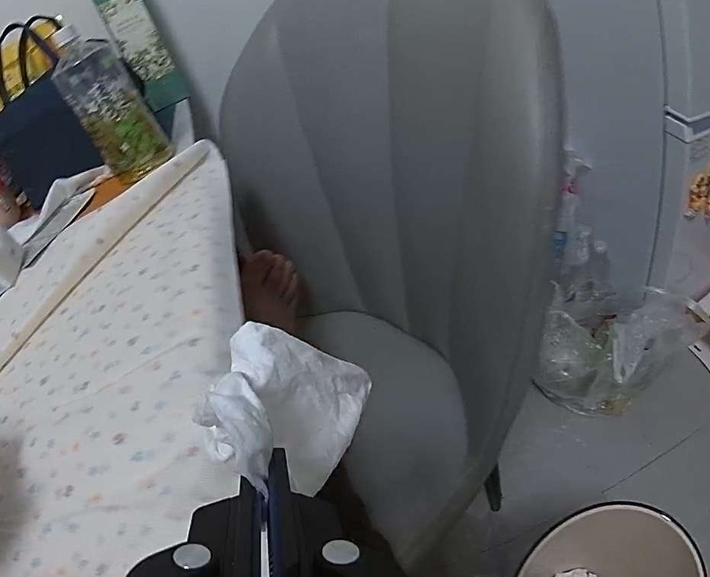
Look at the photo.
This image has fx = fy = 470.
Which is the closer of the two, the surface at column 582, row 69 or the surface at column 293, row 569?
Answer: The surface at column 293, row 569
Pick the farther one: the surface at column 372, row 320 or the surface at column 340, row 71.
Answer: The surface at column 372, row 320
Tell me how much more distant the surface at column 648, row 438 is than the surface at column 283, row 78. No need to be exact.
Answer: 29 cm
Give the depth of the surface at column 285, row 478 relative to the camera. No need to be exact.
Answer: 10 cm
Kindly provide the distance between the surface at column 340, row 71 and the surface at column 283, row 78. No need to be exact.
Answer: 9 cm
